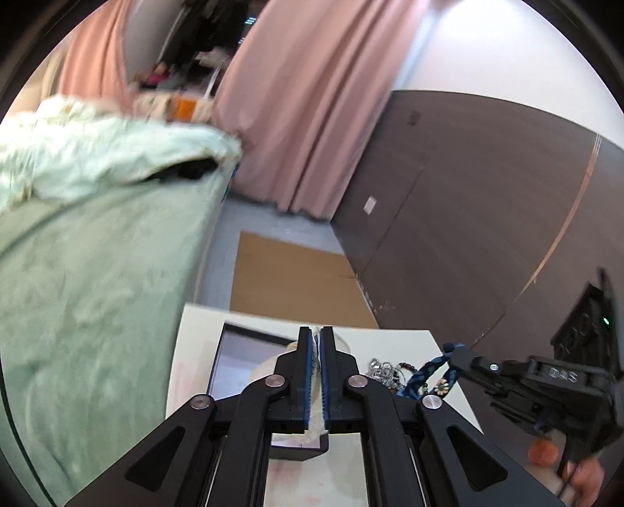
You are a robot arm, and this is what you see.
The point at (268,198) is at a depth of 157.3 centimeters.
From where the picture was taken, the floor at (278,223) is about 151.7 centimeters away.
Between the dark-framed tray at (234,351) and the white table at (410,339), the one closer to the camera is the dark-framed tray.
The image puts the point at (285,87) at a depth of 110.9 centimeters.
